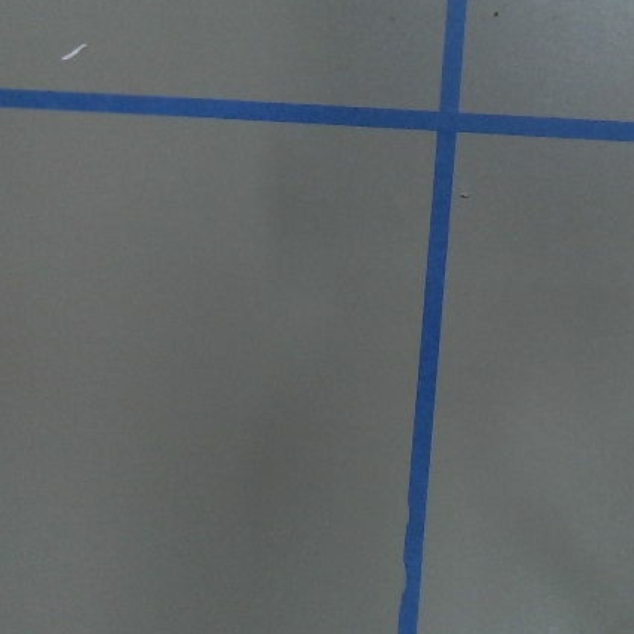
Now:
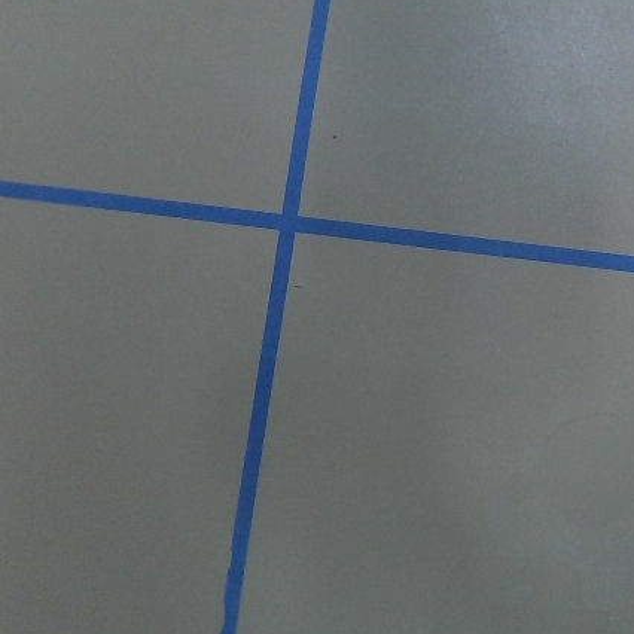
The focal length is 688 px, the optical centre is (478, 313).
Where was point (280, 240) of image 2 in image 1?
[441, 141]
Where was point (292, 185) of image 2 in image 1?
[447, 76]
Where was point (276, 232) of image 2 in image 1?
[436, 133]
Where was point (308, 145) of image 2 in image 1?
[463, 26]
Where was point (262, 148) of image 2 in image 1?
[409, 33]
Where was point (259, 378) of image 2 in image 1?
[425, 307]
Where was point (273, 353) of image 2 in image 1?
[439, 277]
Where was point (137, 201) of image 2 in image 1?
[267, 108]
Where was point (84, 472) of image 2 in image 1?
[233, 425]
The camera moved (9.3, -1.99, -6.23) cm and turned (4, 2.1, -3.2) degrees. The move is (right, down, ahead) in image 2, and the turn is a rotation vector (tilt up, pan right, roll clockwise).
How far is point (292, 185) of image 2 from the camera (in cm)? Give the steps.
In image 1: (447, 76)
Lens distortion: small
With the camera's turn undone = (447, 76) rotated by (-4, -2.1, 3.2) degrees = (434, 126)
Shift in x = 434 - 292 = 142 px
Pixels from centre = 434 - 478 = -44 px
Depth = (focal length × move right - pixels from centre × move ahead) / shift = (688 × 9.3 - (-44) × (-6.23)) / 142 = (6398.4 - 274.12) / 142 = 6124.28 / 142 = 43.1 cm
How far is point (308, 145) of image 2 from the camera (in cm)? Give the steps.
In image 1: (463, 26)
Lens distortion: small
With the camera's turn undone = (463, 26) rotated by (-4, -2.1, 3.2) degrees = (453, 80)
Shift in x = 453 - 308 = 145 px
Pixels from centre = 453 - 478 = -25 px
Depth = (focal length × move right - pixels from centre × move ahead) / shift = (688 × 9.3 - (-25) × (-6.23)) / 145 = (6398.4 - 155.75) / 145 = 6242.65 / 145 = 43.1 cm
